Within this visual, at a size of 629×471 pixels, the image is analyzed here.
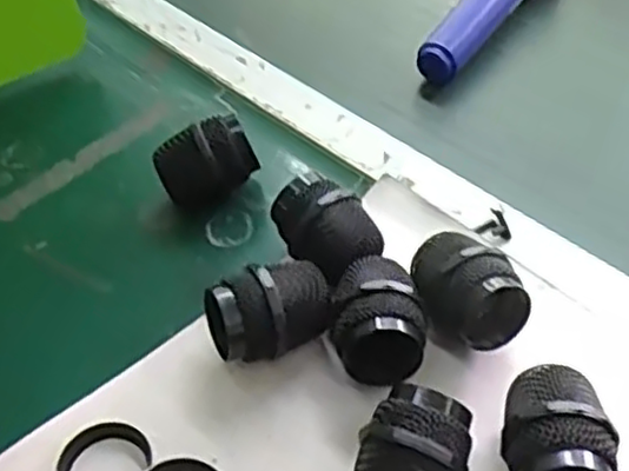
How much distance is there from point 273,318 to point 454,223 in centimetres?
14.4

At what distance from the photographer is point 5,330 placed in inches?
18.55

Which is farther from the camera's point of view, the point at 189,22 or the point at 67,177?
the point at 189,22

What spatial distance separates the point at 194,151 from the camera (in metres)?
0.49

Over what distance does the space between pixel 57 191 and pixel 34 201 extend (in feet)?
0.05

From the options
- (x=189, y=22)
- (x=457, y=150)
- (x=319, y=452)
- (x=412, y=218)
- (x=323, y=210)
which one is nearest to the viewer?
(x=319, y=452)

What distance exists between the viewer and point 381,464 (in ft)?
1.14

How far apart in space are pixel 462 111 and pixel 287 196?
190 millimetres

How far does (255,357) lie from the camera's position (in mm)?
418

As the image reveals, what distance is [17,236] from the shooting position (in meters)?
0.52

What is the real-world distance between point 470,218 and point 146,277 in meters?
0.20

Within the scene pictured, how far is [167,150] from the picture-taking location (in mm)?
501

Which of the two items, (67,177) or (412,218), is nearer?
(412,218)

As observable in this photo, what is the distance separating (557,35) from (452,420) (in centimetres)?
38.6

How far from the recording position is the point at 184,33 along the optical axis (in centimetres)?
64.7

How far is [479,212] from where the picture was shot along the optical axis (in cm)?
49.4

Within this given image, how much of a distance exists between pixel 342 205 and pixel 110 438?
17.0cm

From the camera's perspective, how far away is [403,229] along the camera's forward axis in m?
0.48

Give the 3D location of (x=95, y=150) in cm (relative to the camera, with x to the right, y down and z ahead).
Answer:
(-14.9, -5.8, 56.1)

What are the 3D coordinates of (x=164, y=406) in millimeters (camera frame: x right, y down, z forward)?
(-76, 87, 416)

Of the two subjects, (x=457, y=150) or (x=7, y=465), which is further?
(x=457, y=150)

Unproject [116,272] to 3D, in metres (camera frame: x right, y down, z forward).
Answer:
(-0.117, 0.022, 0.485)

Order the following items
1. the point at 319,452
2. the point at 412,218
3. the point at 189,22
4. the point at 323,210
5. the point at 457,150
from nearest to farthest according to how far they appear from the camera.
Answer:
the point at 319,452 < the point at 323,210 < the point at 412,218 < the point at 457,150 < the point at 189,22
